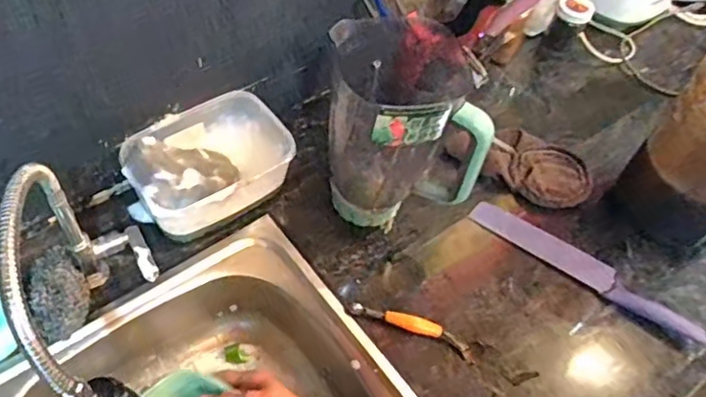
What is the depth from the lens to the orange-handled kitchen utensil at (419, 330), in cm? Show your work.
Opposite edges: (349, 304), (471, 352)
True size parallel to the image plane ≈ 15.3 cm
Apparent size = √((471 − 349)² + (352 − 304)²) = 131 px
Focal length ≈ 610 px
Depth = focal length × true size / apparent size = 610 × 15.3 / 131 = 71.2 cm
